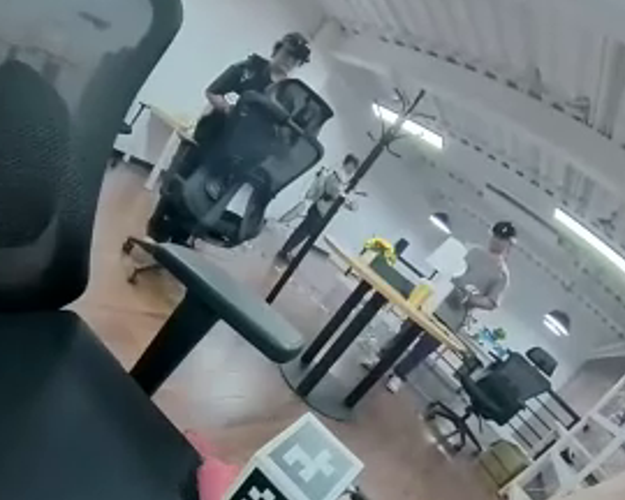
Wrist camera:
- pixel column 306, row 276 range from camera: 348.6 cm
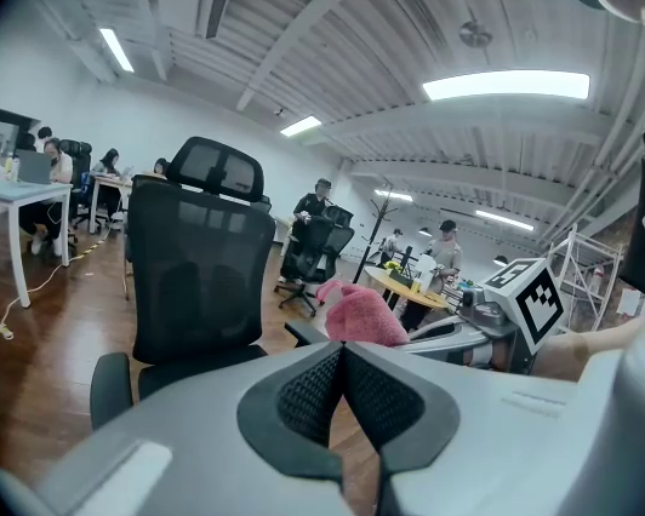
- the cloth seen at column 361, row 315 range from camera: 17.2 cm
